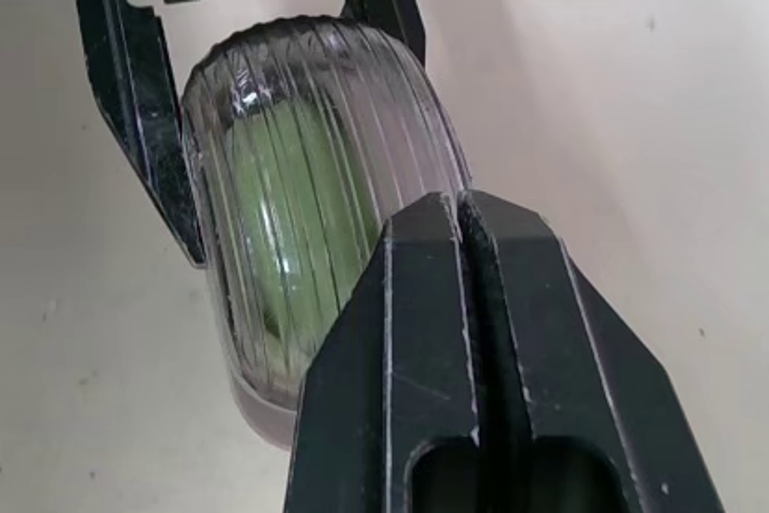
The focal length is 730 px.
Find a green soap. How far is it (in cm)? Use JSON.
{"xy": [305, 212], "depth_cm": 11.0}
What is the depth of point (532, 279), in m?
0.071
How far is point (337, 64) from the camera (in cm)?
12.2
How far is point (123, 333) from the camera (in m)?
0.189
